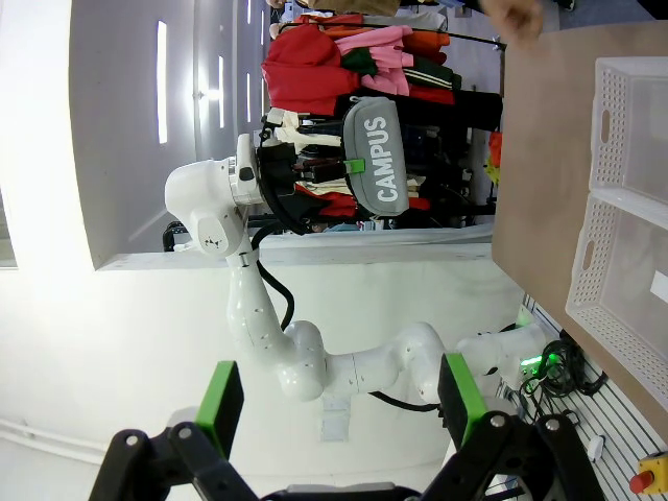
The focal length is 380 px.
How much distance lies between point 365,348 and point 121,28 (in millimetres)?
2512

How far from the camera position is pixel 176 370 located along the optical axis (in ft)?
6.64

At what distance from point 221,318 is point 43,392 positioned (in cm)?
166.2

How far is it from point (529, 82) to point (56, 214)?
216.7cm

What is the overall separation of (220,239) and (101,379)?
206.3 cm

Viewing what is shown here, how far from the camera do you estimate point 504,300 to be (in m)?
2.08

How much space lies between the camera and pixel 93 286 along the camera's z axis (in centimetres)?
181.0

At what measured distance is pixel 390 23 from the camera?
2865 millimetres

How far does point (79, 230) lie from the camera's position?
1.69 meters

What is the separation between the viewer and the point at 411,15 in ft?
9.83

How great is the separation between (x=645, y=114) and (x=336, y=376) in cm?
83.2

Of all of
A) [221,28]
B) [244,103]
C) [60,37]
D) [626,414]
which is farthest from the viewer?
[244,103]

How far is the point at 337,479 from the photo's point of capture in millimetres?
2437

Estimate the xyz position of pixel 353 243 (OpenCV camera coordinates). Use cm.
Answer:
(8.8, -8.5, 221.2)

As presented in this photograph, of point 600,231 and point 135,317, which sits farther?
point 135,317

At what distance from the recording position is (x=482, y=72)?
228.5cm

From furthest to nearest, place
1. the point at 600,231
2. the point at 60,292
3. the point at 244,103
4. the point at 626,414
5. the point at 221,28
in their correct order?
the point at 244,103
the point at 221,28
the point at 60,292
the point at 626,414
the point at 600,231

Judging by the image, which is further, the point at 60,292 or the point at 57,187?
the point at 60,292

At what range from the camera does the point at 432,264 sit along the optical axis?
77.73 inches

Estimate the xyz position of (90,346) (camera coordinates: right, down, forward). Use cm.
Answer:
(-152.0, 53.8, 193.3)

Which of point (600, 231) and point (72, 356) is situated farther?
point (72, 356)

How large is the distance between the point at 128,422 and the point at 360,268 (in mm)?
1888

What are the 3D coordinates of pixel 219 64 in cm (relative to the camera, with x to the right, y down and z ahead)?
(-154.2, -252.5, 432.3)
